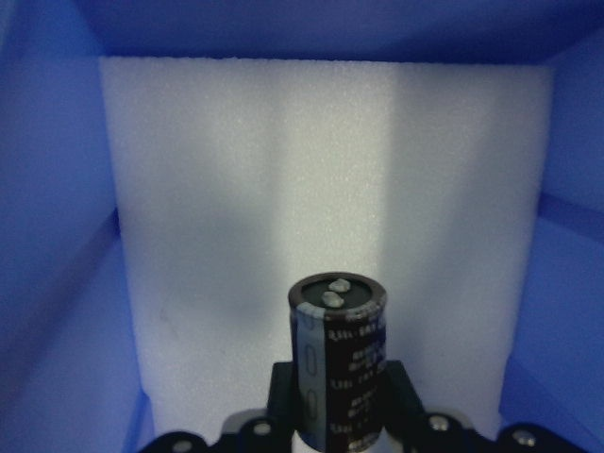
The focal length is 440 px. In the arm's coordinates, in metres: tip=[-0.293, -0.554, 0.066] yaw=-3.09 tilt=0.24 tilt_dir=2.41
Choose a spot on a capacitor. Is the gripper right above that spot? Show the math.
Capacitor: at (336, 307)
Spot straight below the gripper: (337, 387)
Error right in the image ≈ -0.004 m
Error up in the image ≈ 0.039 m
Image right, in the arm's axes = (cos(yaw), sin(yaw)) = (cos(-3.09), sin(-3.09)) = (-0.999, -0.052)
Image up, in the arm's axes = (-sin(yaw), cos(yaw)) = (0.052, -0.999)
Move = error right × image right + error up × image up = -0.004 × (-0.999, -0.052) + 0.039 × (0.052, -0.999) = (0.006, -0.039) m
Target = tip + move = (-0.293, -0.554) + (0.006, -0.039) = (-0.287, -0.593) m
Length of the move = √(0.006² + (-0.039)²) = 0.039 m
Lined up (within 0.02 m)? 0.039 ≥ 0.02, so no
